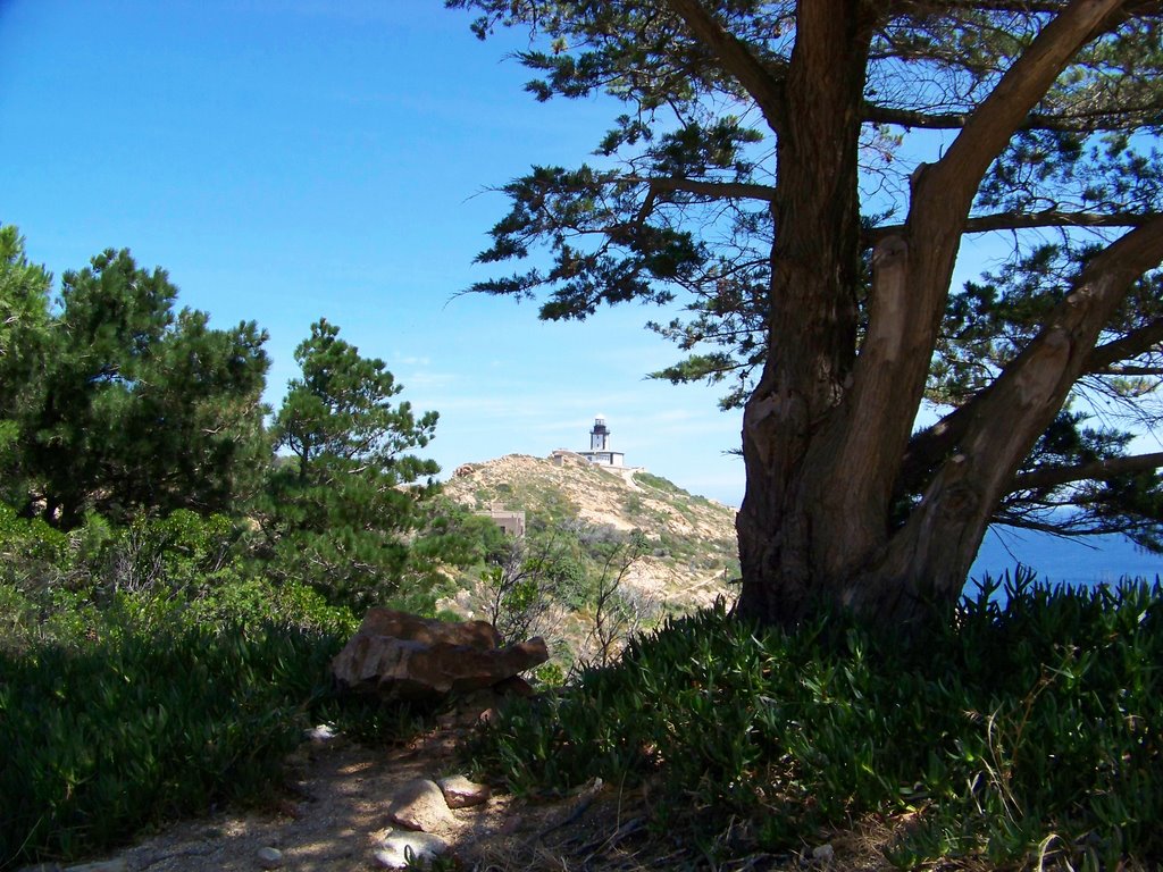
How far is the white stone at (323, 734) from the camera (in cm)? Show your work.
Endpoints: (304, 734), (338, 734)
Physical span ≈ 18.5 cm
Span in pixels = 338 − 304 = 34 px
Focal length ≈ 980 px
Depth = focal length × physical span ÷ span in pixels = 980 × 18.5 ÷ 34 = 533.2 cm
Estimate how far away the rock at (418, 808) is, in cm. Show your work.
Endpoints: (388, 812), (452, 812)
Physical span ≈ 27.6 cm
Span in pixels = 452 − 388 = 64 px
Depth = focal length × physical span ÷ span in pixels = 980 × 27.6 ÷ 64 = 422.6 cm
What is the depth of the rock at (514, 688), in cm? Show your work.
Endpoints: (493, 686), (534, 689)
Physical span ≈ 23.7 cm
Span in pixels = √((534 − 493)² + (689 − 686)²) = 41 px
Depth = focal length × physical span ÷ span in pixels = 980 × 23.7 ÷ 41 = 566.5 cm
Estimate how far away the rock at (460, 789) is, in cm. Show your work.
Endpoints: (441, 791), (490, 791)
Physical span ≈ 22.2 cm
Span in pixels = 490 − 441 = 49 px
Depth = focal length × physical span ÷ span in pixels = 980 × 22.2 ÷ 49 = 444.0 cm
